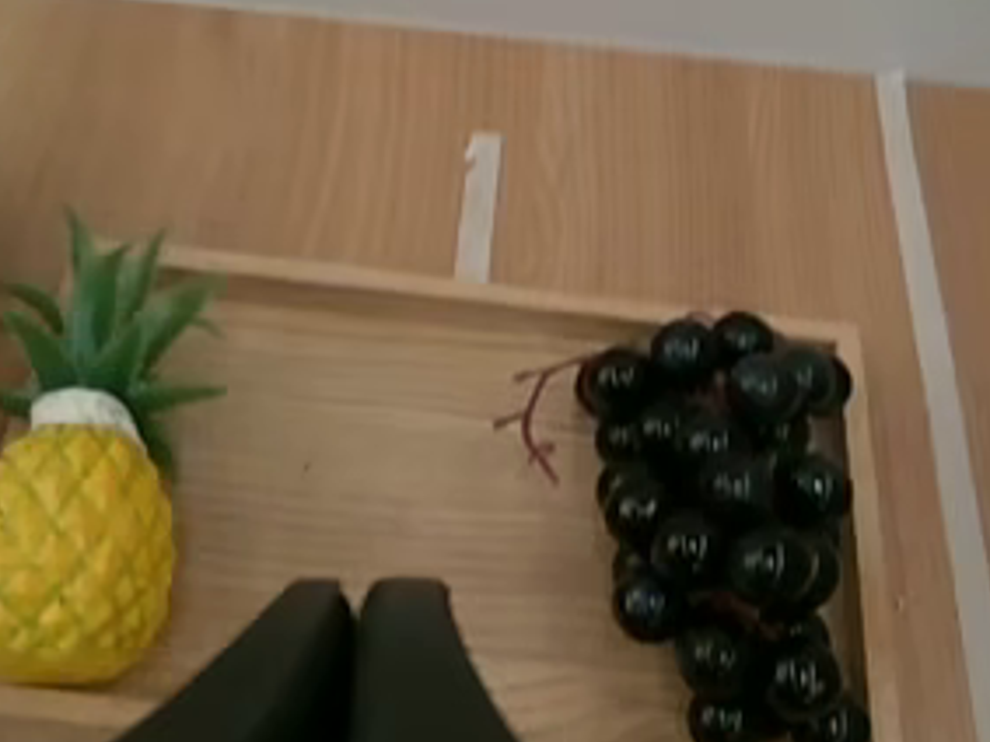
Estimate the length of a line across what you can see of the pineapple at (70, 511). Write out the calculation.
True size: about 12.1 cm
Endpoints: (30, 684), (130, 258)
Size in the image = sqrt((130 - 30)^2 + (684 - 258)^2) = 438 px
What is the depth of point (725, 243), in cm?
50.1
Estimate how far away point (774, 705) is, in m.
0.34
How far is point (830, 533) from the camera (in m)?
0.37
